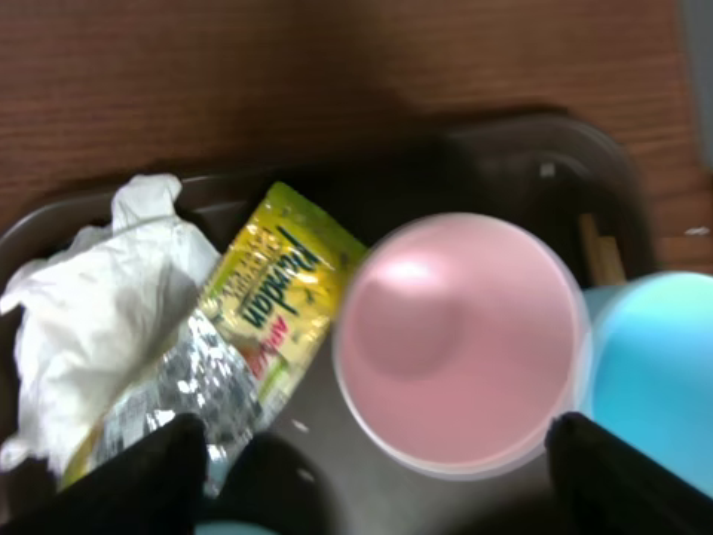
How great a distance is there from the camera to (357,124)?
8.97 inches

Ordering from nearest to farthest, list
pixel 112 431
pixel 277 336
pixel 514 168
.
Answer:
pixel 112 431 < pixel 277 336 < pixel 514 168

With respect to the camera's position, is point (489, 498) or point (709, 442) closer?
point (709, 442)

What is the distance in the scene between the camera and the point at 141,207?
0.20 meters

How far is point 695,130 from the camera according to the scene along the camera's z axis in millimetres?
245

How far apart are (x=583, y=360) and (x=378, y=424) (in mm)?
64

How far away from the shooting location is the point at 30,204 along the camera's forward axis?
8.29 inches

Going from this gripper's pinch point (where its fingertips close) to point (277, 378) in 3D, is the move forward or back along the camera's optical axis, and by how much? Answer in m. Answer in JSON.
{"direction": "forward", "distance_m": 0.109}

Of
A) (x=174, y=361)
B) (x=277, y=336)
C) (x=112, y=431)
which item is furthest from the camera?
(x=277, y=336)

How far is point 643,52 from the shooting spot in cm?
24.4

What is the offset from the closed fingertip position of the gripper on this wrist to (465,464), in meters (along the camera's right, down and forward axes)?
(0.028, 0.023, 0.042)

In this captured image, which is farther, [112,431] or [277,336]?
[277,336]

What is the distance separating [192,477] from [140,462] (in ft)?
0.06

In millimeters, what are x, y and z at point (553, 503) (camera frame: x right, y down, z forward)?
(94, 113, 225)

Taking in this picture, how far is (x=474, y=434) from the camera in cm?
14.5

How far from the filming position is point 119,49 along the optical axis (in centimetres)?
21.9

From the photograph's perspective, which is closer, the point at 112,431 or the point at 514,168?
the point at 112,431

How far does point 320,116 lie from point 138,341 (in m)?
0.12

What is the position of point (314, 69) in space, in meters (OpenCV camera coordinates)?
(-0.020, -0.093, 0.228)

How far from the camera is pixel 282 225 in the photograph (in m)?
0.21

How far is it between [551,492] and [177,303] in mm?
193

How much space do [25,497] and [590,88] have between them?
0.32 meters

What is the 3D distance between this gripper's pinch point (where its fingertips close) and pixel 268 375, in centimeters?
11.5

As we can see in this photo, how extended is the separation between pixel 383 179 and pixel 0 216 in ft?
0.54

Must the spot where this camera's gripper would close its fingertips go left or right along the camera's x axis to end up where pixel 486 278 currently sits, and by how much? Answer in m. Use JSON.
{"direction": "right", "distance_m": 0.039}

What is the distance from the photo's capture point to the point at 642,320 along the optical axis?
183mm

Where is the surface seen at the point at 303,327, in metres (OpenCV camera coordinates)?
(-0.023, 0.026, 0.211)
